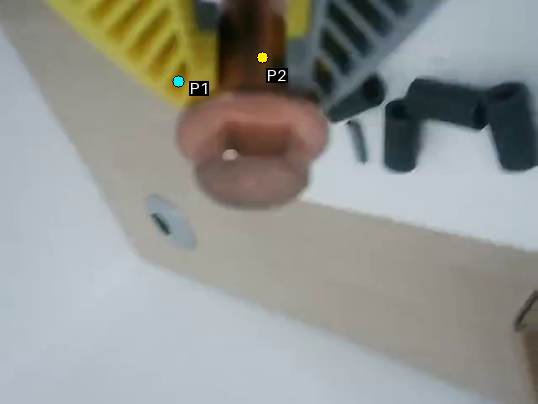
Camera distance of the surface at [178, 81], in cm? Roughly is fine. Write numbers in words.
Nine centimetres
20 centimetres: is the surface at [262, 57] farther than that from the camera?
No
